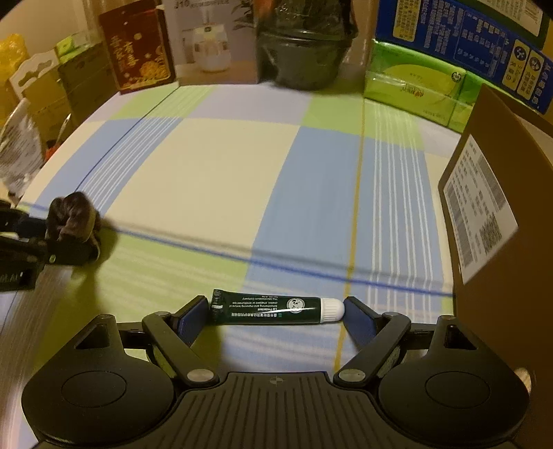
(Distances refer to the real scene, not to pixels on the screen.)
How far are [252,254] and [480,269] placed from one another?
158 mm

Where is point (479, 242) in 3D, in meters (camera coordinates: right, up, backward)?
(0.136, -0.002, -0.133)

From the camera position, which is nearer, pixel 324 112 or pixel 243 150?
pixel 243 150

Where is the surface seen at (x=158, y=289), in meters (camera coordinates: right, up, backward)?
(-0.082, -0.035, -0.166)

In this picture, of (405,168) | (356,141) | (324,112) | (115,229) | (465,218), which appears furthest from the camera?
(324,112)

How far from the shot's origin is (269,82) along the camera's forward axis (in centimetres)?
34.0

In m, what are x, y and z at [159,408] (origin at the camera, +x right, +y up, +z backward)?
(-0.025, -0.036, -0.043)

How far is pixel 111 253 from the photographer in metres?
0.182

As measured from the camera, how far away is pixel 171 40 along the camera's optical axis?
278mm

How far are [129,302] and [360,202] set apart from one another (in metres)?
0.196

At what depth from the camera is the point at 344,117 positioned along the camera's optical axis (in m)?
0.282

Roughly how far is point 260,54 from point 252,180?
229 mm

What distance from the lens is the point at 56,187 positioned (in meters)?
0.231

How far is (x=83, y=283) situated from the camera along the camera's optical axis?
16.6 cm

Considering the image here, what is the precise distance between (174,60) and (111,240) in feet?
0.993

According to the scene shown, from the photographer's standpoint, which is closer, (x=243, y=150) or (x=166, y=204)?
(x=166, y=204)

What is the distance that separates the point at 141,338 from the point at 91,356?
0.031m

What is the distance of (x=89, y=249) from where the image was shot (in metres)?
0.166

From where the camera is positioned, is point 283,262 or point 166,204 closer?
point 283,262

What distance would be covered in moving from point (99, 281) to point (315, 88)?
13.80 inches

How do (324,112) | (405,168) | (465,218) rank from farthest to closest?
1. (324,112)
2. (405,168)
3. (465,218)

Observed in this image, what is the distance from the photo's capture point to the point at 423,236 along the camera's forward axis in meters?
0.187

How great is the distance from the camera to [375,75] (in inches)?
10.92
